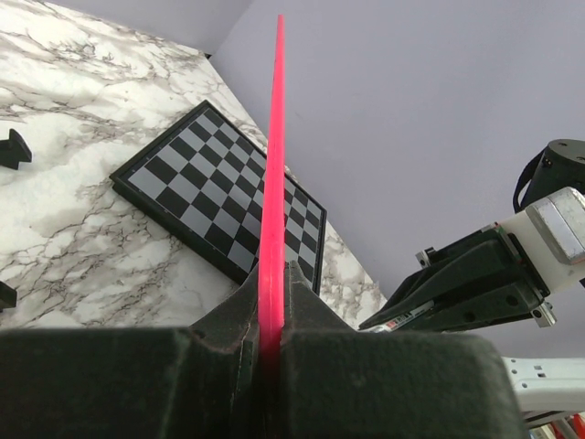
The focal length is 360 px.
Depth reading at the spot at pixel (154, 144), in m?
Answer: 0.462
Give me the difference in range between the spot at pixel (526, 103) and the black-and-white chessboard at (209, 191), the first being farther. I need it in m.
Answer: 0.128
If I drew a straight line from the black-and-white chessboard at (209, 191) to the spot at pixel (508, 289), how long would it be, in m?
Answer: 0.374
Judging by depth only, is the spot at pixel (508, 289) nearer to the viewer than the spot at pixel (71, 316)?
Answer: yes
